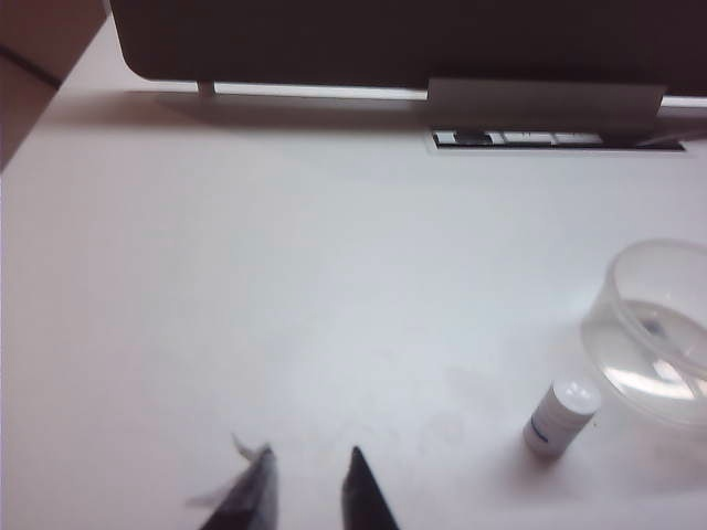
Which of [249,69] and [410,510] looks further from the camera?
[249,69]

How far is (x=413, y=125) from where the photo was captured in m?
0.72

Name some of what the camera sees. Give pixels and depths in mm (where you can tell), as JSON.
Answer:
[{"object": "round box", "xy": [662, 332]}, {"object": "bottle", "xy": [562, 417], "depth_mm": 337}]

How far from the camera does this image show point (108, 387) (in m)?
0.38

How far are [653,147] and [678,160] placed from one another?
40 mm

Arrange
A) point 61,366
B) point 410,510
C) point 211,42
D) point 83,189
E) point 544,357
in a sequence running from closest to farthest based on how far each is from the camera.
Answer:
point 410,510 < point 61,366 < point 544,357 < point 83,189 < point 211,42

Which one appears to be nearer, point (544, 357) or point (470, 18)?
point (544, 357)

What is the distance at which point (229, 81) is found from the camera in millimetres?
699

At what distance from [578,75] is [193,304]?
0.64 metres

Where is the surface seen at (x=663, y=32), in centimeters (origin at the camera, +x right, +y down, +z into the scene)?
(42.1, -32.8, 70.3)

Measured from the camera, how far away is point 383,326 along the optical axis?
0.45 meters

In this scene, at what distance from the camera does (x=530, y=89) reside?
73.2 cm

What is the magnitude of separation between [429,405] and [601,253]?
290 millimetres

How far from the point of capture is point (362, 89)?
2.592ft

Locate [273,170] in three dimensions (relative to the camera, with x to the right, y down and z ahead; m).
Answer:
(-0.109, -0.117, 0.612)

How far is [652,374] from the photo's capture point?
17.14 inches

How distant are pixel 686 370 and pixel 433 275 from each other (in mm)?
224

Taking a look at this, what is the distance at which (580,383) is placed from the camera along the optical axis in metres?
0.35
